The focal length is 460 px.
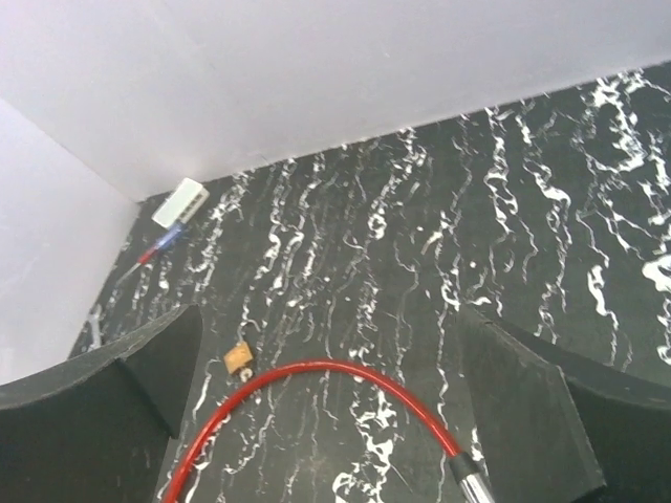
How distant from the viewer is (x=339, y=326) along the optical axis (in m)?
0.547

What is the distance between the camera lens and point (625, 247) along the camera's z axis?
1.441 feet

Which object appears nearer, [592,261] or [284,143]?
[592,261]

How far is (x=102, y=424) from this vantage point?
8.9cm

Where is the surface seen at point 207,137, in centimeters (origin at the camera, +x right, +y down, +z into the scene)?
(-22.6, -20.0, 79.9)

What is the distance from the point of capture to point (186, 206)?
0.836m

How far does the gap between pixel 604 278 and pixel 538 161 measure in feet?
0.573

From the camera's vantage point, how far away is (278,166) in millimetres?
802

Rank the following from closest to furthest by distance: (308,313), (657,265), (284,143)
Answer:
1. (657,265)
2. (308,313)
3. (284,143)

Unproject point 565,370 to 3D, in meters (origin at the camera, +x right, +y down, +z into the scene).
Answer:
(0.042, 0.022, 0.082)

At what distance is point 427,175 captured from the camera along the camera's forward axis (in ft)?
2.029

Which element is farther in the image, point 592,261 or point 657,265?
point 592,261

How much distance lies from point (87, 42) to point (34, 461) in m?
0.763

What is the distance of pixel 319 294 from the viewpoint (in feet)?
1.931

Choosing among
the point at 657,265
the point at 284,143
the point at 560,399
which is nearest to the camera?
the point at 560,399

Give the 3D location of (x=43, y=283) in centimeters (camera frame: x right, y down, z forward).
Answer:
(-53.0, 5.8, 81.6)

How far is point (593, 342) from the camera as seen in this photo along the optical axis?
0.405 metres

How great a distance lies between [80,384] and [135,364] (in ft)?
0.070

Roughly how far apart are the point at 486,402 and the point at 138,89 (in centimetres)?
77.1

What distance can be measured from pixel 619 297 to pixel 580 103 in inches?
10.84

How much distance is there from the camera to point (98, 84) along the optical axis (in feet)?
2.422

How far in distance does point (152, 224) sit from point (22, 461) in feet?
2.920

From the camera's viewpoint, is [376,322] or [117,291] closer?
[376,322]
